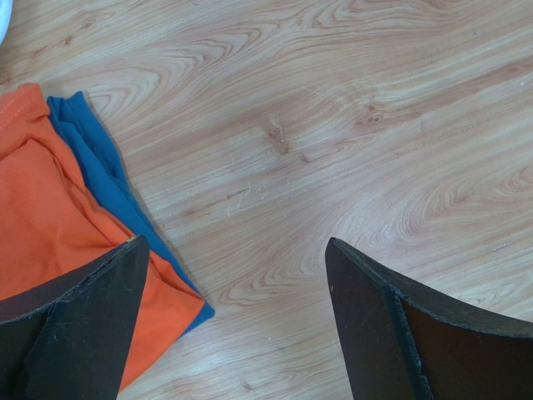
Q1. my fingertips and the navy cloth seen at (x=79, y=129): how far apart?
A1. 21.7 cm away.

